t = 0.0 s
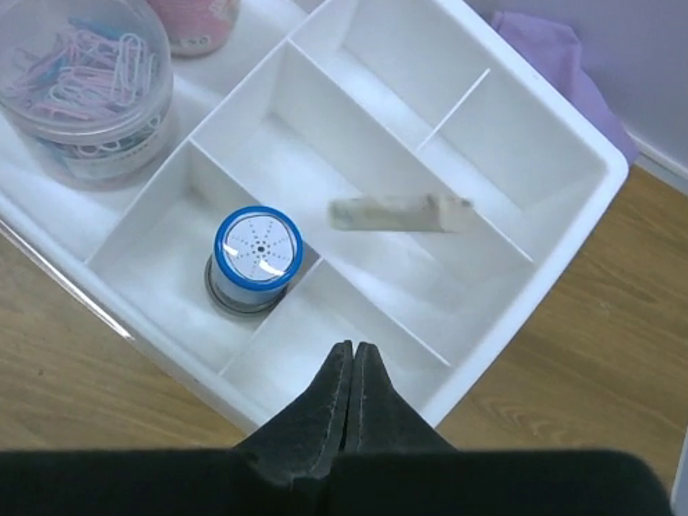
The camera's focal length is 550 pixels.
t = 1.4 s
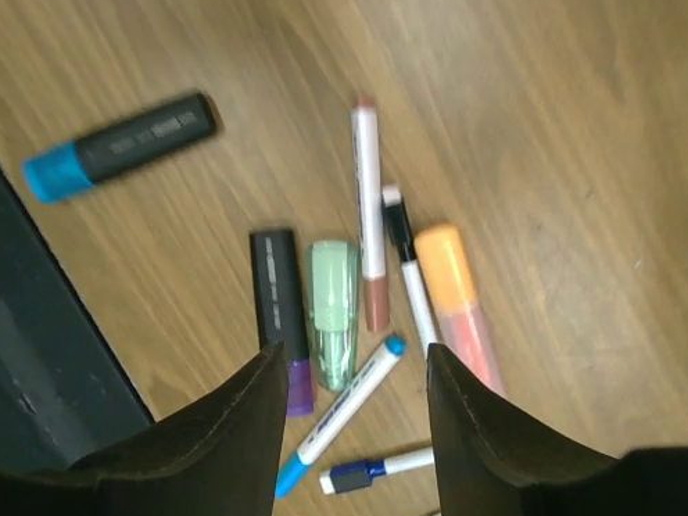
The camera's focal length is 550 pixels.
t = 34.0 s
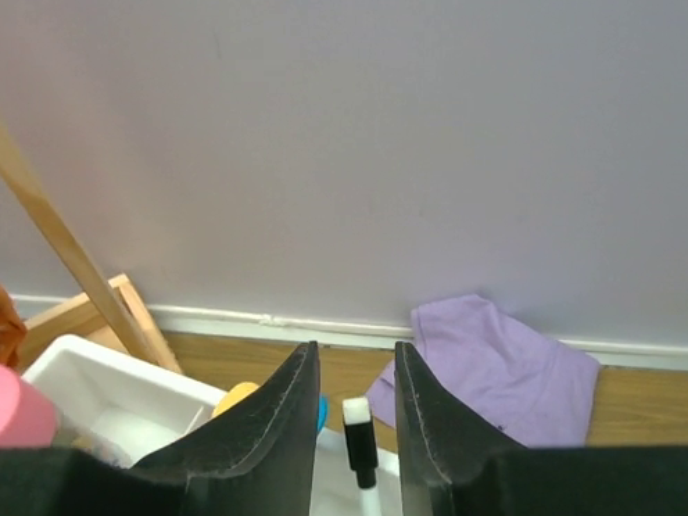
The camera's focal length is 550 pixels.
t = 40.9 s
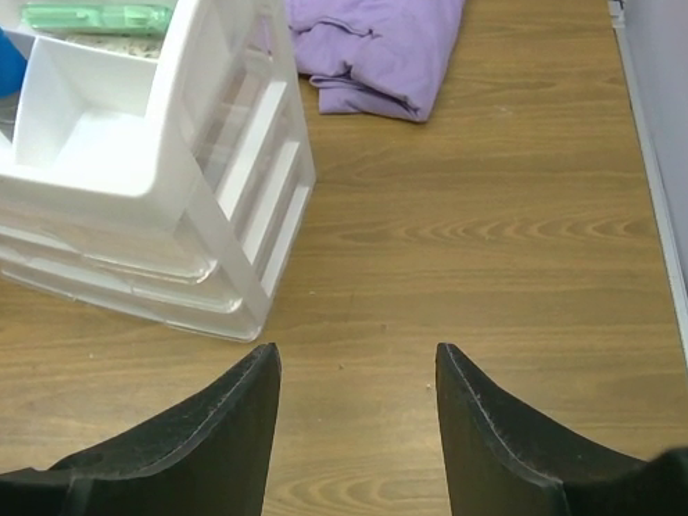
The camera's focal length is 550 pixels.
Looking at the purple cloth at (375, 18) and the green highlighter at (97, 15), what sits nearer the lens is the green highlighter.
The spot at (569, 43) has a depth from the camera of 56.2 cm.
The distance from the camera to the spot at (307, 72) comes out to 54.3 cm.
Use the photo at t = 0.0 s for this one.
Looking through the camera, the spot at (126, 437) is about 39.1 cm away.
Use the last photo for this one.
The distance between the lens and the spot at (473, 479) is 8.8 cm.
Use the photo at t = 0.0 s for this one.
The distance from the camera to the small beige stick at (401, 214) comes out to 22.0 cm.
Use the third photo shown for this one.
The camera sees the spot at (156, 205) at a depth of 55.8 cm.
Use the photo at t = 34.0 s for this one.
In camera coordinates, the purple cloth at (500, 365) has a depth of 52.5 cm.
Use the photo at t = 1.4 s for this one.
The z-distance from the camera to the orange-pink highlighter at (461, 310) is 27.9 cm.
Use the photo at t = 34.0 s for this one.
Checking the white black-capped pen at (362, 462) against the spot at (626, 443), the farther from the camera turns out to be the spot at (626, 443).
